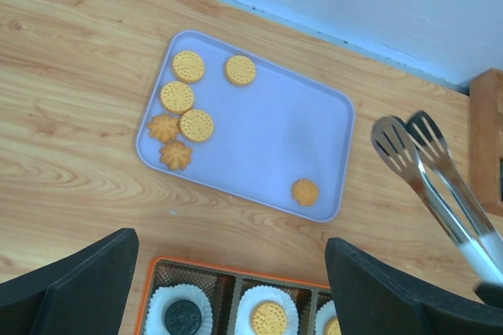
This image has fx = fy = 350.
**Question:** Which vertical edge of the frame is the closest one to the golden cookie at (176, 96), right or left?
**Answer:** left

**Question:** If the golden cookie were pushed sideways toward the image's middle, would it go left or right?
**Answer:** right

